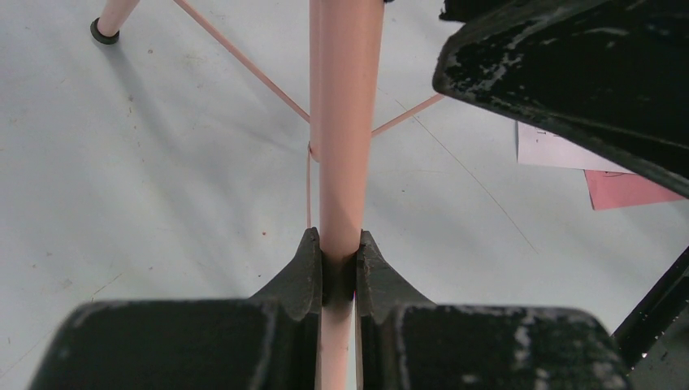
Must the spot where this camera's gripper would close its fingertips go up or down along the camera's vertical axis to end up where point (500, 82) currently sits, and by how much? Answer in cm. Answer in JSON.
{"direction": "up", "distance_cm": 4.2}

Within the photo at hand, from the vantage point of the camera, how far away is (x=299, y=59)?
1.055 ft

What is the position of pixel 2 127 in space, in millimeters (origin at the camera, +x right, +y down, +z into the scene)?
(-283, -55, 284)

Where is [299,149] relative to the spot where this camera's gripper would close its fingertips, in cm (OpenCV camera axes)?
(-4.0, -5.9, 15.7)

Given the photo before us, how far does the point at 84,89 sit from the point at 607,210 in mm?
483

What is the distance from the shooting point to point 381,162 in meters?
0.311

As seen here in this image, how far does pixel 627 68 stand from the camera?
6.2 cm

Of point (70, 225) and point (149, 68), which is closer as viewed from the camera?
point (70, 225)

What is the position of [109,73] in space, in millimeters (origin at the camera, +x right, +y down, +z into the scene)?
(-207, -106, 302)

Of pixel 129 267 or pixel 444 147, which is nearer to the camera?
pixel 129 267

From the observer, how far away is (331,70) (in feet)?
0.253

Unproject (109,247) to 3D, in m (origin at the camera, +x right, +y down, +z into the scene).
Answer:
(-0.189, 0.041, 0.276)

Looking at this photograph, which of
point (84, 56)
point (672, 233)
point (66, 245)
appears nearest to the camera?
point (66, 245)

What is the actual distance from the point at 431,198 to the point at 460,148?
56 mm

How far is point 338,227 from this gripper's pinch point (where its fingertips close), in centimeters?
4.4

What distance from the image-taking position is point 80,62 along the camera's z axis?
11.84 inches

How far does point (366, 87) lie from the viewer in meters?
0.080

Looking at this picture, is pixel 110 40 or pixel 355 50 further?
pixel 110 40

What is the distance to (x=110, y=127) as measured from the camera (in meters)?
0.293

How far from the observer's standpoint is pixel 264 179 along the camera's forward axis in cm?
29.9

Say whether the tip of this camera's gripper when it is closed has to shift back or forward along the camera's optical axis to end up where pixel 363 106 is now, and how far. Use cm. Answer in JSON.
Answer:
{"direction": "back", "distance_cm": 6.7}

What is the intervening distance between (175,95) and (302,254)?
25.9 cm

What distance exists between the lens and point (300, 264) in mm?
104

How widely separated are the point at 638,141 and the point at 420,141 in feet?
0.822

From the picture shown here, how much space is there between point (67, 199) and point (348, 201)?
28.9 cm

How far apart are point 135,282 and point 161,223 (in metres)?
0.049

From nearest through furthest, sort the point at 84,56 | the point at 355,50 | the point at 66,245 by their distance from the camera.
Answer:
the point at 355,50 → the point at 66,245 → the point at 84,56
